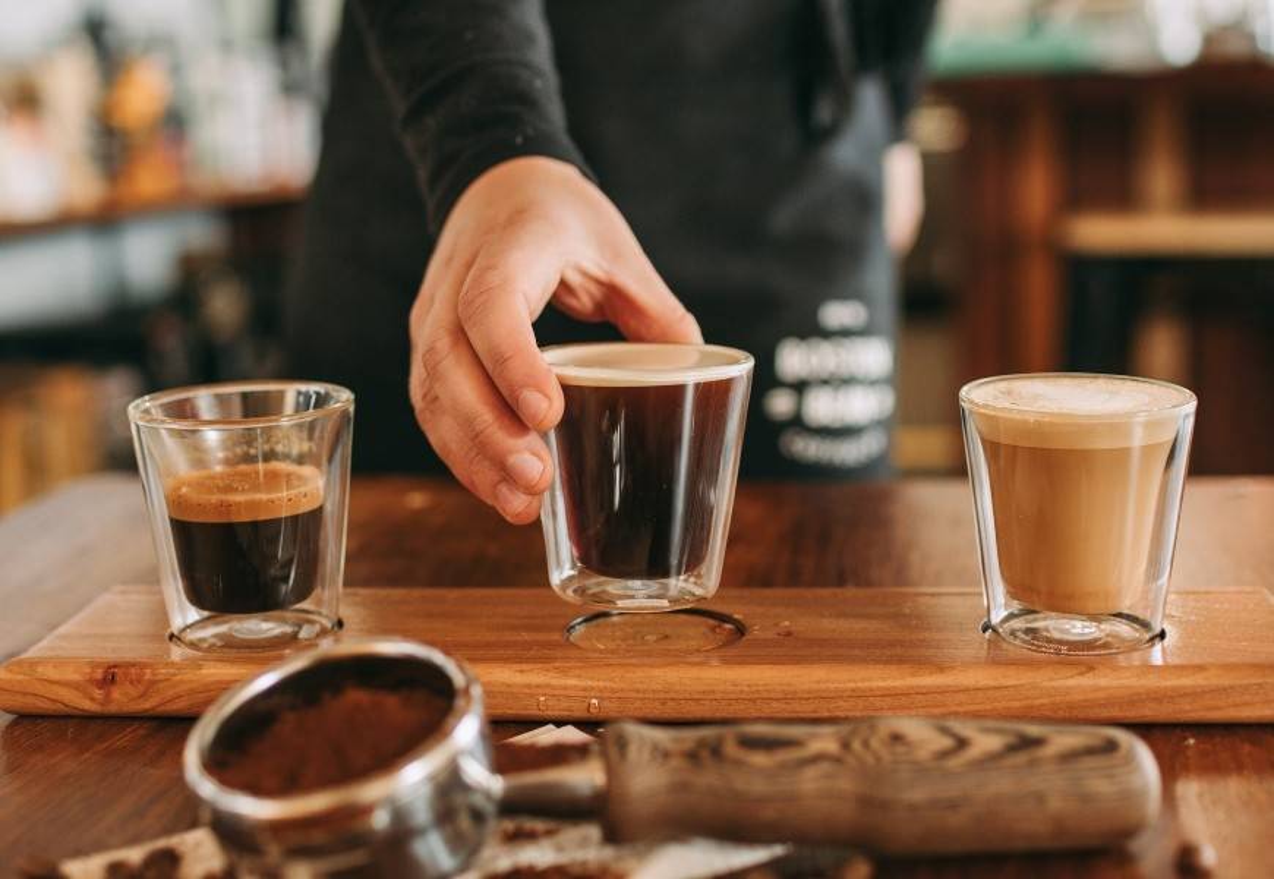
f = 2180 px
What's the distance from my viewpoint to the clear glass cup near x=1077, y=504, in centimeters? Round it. It's 64 centimeters away.
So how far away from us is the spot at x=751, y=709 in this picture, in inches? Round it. Depth: 25 inches.
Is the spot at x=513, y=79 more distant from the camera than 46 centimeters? Yes.
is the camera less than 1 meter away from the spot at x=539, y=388 Yes.
